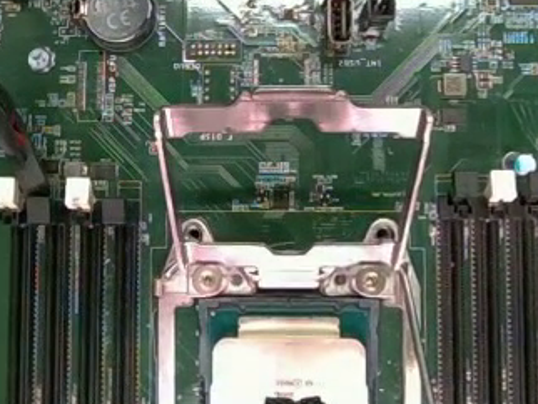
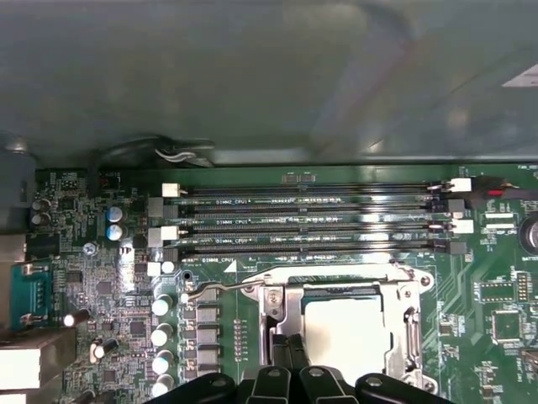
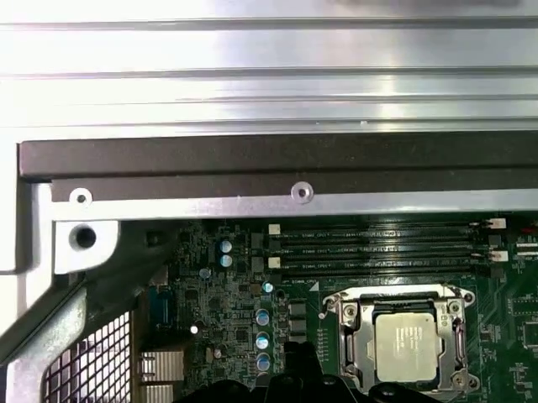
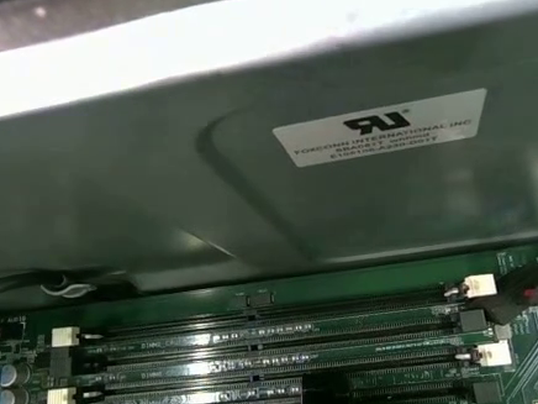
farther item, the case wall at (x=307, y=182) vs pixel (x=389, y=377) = pixel (x=389, y=377)
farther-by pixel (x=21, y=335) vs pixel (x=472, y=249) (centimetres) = 4
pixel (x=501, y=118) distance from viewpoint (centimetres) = 7
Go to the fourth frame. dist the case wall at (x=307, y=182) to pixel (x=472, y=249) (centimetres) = 10
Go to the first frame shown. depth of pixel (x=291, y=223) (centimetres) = 20
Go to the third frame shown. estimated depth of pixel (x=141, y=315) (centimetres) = 19
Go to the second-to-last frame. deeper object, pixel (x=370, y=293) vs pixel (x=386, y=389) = pixel (x=370, y=293)
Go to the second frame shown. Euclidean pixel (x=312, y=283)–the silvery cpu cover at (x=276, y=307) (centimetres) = 2
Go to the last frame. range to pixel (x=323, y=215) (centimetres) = 11
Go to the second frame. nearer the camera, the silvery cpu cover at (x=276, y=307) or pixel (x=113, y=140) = pixel (x=113, y=140)
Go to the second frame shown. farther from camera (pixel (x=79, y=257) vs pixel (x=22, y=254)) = pixel (x=79, y=257)
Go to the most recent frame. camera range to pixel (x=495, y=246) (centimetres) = 16
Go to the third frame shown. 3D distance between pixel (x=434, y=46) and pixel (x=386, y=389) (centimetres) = 25
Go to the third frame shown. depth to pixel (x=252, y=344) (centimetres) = 22
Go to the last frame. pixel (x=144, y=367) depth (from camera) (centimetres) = 18
